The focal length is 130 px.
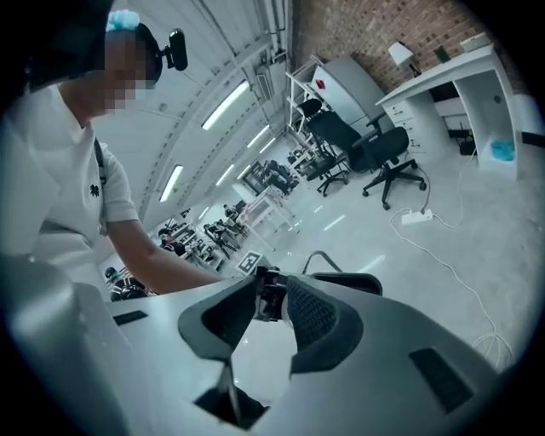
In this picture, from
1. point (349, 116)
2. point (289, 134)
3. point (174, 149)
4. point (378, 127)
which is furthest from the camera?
point (289, 134)

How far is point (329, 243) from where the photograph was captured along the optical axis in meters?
1.186

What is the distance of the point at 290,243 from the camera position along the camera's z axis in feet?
5.882

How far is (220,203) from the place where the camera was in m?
4.530

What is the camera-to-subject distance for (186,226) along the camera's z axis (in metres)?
3.815

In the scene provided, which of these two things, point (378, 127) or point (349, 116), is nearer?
point (378, 127)

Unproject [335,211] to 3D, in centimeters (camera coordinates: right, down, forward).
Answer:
(76.5, -7.7, 149.4)

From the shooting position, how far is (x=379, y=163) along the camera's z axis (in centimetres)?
76.5

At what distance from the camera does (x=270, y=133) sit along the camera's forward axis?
13.816 ft

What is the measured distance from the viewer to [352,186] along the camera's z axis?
5.192ft

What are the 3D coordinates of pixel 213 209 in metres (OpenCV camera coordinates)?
(-2.269, -0.299, 4.550)

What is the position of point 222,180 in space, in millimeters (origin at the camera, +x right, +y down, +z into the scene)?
(-1869, -1350, 4415)

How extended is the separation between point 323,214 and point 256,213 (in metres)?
0.932

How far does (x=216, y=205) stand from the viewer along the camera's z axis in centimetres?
453.1

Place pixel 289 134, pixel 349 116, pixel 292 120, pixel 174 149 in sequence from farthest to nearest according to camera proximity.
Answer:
pixel 289 134
pixel 292 120
pixel 174 149
pixel 349 116

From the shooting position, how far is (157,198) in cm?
275.7

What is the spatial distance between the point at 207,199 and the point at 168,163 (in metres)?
2.372

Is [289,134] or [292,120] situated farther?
[289,134]

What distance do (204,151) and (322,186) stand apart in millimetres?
3315

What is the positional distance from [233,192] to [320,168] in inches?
134.50

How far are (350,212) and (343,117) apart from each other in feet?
4.491

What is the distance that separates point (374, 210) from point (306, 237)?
0.829 metres

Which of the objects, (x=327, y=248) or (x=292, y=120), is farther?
(x=292, y=120)
